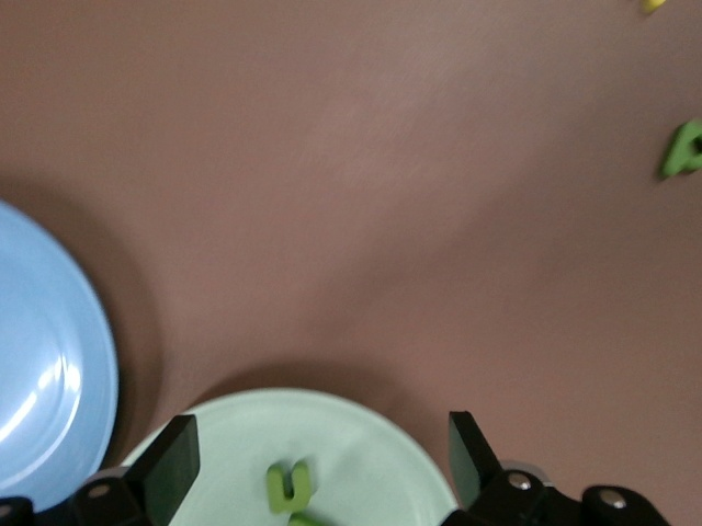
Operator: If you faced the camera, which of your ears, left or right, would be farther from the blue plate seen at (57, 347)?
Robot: left
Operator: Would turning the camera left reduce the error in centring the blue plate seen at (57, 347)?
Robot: yes
